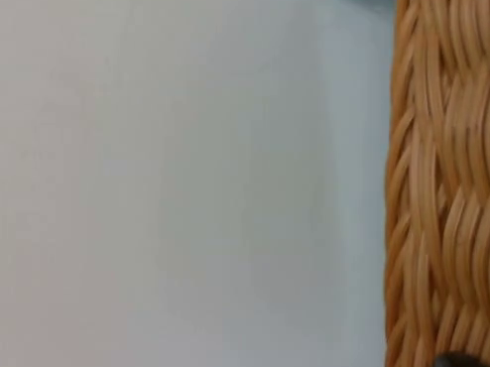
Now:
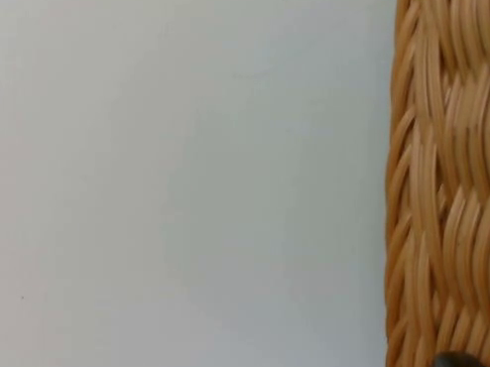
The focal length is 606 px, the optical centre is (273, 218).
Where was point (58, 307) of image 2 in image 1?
out of view
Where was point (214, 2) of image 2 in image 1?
out of view
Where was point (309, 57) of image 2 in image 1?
[26, 1]
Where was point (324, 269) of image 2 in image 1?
[95, 249]
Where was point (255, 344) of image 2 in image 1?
[17, 351]
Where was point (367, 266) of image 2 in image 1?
[150, 235]
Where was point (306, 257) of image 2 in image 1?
[67, 239]
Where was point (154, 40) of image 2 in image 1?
out of view
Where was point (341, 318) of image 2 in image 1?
[127, 300]
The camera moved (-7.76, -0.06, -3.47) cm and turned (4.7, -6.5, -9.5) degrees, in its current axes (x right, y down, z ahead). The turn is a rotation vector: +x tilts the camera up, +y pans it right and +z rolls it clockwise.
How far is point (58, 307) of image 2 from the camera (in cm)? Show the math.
Match in image 1: out of view, so can't triangulate
Estimated depth ~ 25.7 cm
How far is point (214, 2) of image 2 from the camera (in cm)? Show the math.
Match in image 1: out of view, so can't triangulate
Estimated depth ~ 28.9 cm
